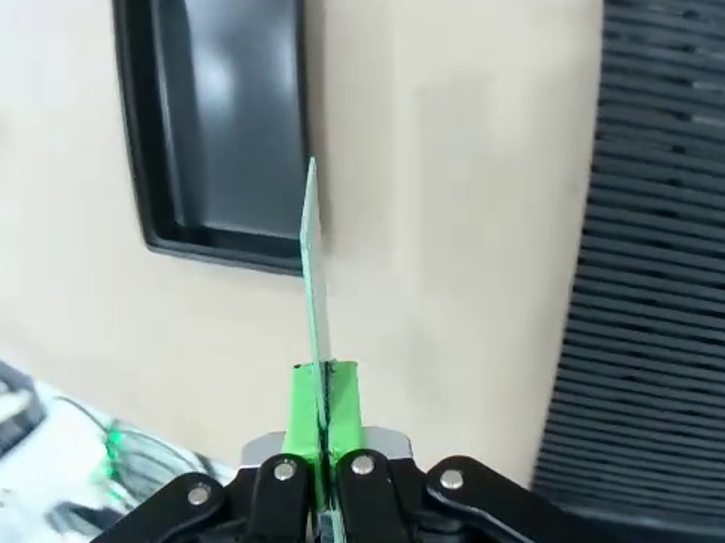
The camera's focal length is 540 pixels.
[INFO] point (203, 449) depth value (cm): 48.7
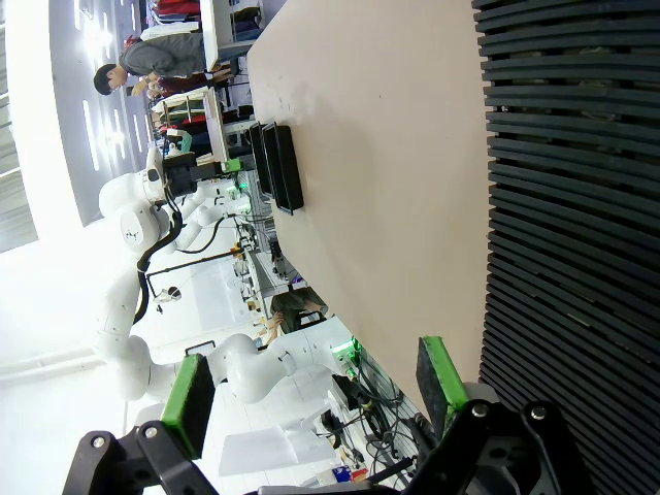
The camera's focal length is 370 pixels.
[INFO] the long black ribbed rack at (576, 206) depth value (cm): 16.9
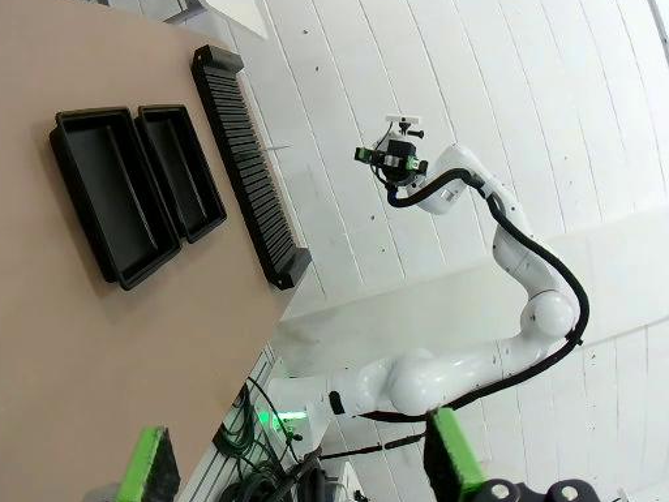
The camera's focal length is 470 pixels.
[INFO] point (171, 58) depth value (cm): 71.2
